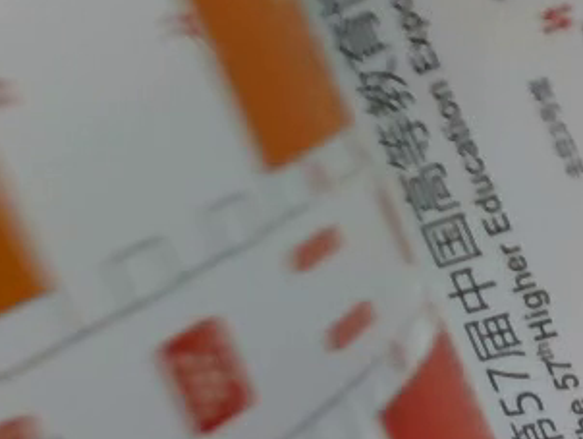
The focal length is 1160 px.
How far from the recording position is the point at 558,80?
183 mm

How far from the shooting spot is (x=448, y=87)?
19.1 cm

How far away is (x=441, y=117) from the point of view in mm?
193

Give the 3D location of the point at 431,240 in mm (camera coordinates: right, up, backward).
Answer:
(24, -4, -200)

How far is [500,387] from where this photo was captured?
0.671 feet

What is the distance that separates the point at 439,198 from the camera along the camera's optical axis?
19.7cm

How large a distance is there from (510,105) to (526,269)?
2.9cm

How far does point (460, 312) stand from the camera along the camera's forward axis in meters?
0.203

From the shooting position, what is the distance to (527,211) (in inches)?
7.56

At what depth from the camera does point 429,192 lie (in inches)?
7.78

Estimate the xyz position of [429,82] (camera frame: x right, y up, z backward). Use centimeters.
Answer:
(2.3, 2.3, -19.1)

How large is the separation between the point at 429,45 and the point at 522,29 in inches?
0.61

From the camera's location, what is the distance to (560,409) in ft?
0.662

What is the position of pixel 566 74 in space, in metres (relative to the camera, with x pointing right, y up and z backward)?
(0.043, 0.023, -0.182)
